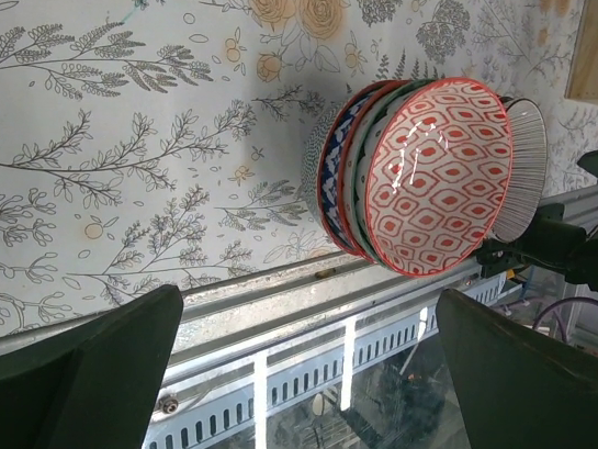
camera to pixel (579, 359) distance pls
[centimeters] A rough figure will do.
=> 7 centimeters
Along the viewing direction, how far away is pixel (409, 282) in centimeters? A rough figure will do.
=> 43 centimeters
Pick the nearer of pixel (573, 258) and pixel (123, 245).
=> pixel (123, 245)
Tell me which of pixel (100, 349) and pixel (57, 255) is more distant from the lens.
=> pixel (57, 255)
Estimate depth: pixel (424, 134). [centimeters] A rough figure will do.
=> 28 centimeters
